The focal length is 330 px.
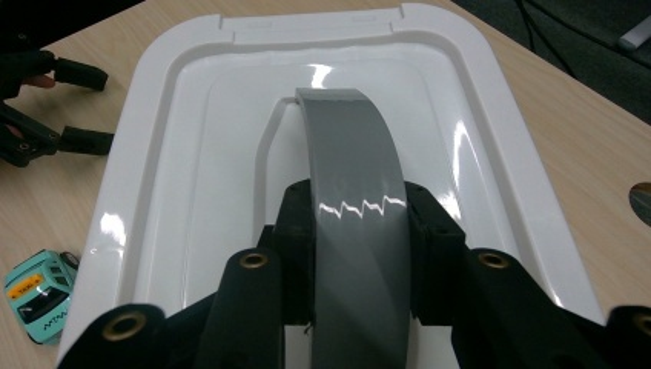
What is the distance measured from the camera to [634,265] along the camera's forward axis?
27.4 centimetres

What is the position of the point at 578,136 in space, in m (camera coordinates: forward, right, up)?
(0.332, 0.254, 0.048)

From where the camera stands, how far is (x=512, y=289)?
0.060 m

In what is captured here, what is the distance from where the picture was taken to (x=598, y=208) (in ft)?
0.972

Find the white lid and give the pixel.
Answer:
[191,168]

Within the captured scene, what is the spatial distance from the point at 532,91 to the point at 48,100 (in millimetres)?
505

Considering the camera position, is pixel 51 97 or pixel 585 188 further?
pixel 51 97

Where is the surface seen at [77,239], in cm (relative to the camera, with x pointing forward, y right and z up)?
(27.4, -20.4, -4.5)

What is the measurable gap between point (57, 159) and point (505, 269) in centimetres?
37.4

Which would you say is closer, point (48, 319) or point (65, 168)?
point (48, 319)

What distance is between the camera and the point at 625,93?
118.5 cm

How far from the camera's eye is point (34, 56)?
0.293 m

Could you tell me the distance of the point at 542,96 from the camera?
35.4 centimetres

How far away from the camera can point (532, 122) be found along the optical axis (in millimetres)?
338

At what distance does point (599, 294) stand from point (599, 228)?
5.9 centimetres

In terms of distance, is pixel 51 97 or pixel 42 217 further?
pixel 51 97

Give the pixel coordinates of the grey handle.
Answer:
(352, 191)

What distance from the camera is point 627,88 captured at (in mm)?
1195
